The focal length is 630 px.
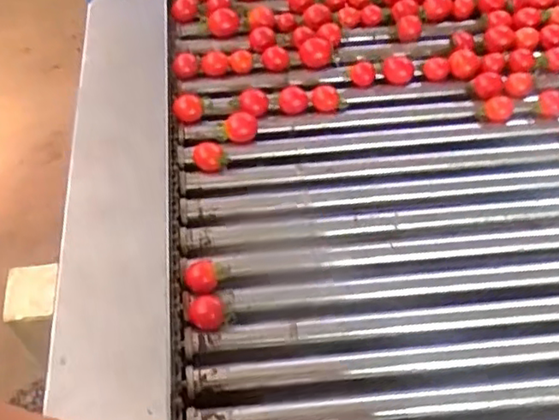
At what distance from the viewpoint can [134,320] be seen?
431 mm

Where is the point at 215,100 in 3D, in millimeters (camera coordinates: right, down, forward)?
(-63, -107, 609)

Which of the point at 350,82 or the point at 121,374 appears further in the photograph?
the point at 350,82

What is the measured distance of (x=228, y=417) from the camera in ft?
1.441

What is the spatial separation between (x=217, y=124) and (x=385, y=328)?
0.245 metres

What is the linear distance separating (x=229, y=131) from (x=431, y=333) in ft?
0.823

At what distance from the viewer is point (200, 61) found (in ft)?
2.063

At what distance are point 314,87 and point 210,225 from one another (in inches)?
7.04

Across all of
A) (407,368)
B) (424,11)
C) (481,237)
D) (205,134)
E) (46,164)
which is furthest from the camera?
(46,164)

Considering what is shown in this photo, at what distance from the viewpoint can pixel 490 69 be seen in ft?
2.039

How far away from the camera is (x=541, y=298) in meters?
0.503

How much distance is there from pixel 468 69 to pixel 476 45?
0.036 m

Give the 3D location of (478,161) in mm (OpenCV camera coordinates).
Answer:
(182, -44, 585)

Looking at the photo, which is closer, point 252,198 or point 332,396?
point 332,396

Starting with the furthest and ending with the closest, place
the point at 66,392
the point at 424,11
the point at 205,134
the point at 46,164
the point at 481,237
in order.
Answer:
the point at 46,164 → the point at 424,11 → the point at 205,134 → the point at 481,237 → the point at 66,392

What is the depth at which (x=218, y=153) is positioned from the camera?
1.845 feet

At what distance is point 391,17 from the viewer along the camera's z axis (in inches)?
26.41

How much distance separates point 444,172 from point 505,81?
120 millimetres

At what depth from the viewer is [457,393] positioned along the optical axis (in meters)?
0.456

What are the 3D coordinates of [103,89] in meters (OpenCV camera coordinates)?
(-0.167, -0.114, 0.586)

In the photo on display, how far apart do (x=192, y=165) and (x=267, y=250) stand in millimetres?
117

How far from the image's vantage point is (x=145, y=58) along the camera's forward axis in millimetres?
597

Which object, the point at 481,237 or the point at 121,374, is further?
the point at 481,237
